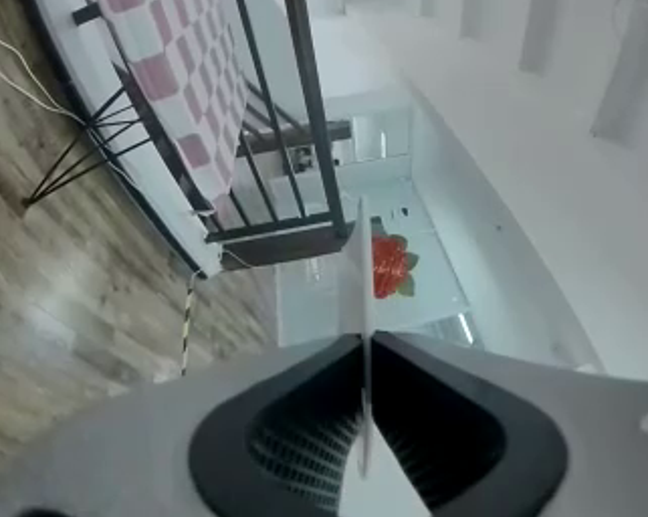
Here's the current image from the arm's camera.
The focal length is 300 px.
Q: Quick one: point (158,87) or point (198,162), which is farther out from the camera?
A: point (198,162)
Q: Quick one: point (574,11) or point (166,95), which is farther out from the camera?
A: point (574,11)
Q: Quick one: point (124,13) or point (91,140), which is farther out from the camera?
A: point (91,140)
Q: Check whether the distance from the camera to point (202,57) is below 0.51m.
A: no
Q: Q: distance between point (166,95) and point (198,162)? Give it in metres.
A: 0.195m
